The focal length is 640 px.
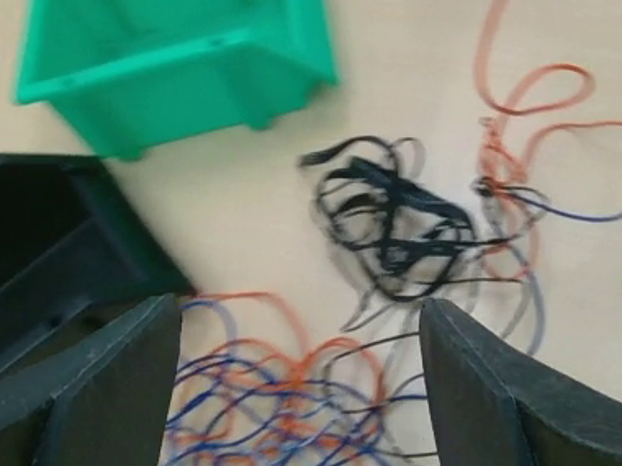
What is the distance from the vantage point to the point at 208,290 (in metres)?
0.368

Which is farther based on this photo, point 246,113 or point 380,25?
point 380,25

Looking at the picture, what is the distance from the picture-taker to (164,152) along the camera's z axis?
1.385ft

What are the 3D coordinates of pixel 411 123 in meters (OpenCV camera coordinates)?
(0.061, -0.066, 0.385)

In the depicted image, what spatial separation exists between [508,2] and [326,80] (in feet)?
0.443

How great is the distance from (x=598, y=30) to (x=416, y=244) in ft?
0.589

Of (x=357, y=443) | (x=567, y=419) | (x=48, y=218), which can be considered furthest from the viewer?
(x=48, y=218)

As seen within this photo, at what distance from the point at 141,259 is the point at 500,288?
18.8 cm

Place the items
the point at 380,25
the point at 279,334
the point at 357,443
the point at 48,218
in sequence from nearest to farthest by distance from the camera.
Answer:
the point at 357,443 < the point at 279,334 < the point at 48,218 < the point at 380,25

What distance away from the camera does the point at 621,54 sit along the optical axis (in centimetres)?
37.0

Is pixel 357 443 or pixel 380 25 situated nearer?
pixel 357 443

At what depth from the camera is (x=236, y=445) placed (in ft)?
1.062

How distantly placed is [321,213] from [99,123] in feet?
0.481

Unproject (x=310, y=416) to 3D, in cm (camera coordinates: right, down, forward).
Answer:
(0.0, 9.2, 32.1)

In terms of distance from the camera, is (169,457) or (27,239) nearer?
(169,457)

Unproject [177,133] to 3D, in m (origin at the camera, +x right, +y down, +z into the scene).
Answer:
(-0.086, -0.064, 0.417)

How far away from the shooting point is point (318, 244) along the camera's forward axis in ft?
1.195

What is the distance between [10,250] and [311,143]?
0.636 feet

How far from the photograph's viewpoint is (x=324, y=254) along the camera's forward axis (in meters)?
0.360

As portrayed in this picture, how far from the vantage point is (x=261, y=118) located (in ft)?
1.309

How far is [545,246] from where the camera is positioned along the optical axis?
331 mm

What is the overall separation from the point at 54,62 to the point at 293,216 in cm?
17.8

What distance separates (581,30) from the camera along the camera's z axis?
1.261 feet
